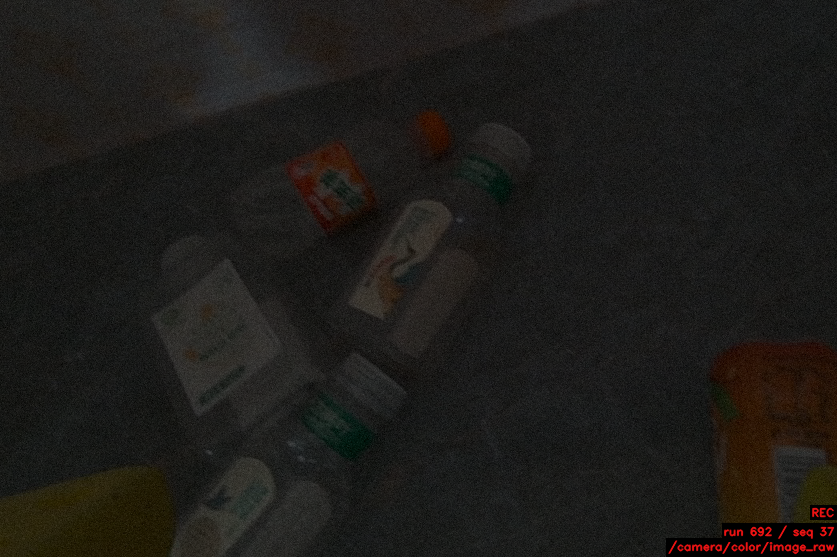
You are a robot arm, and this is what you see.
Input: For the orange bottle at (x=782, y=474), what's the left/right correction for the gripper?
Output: 11.9 centimetres right, approximately.
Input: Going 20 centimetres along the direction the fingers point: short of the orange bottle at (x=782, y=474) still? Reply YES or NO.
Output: NO
